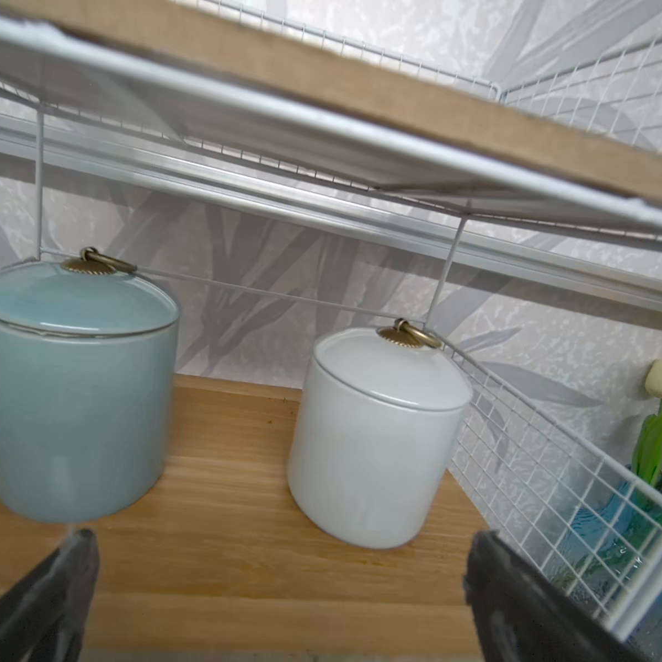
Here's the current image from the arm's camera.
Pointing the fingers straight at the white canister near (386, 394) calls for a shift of 4.1 centimeters to the right and 0.1 centimeters up.
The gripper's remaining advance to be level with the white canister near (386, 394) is 6.1 centimeters.
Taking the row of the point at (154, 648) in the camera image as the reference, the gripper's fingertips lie above it.
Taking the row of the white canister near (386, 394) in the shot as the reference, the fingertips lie below it.
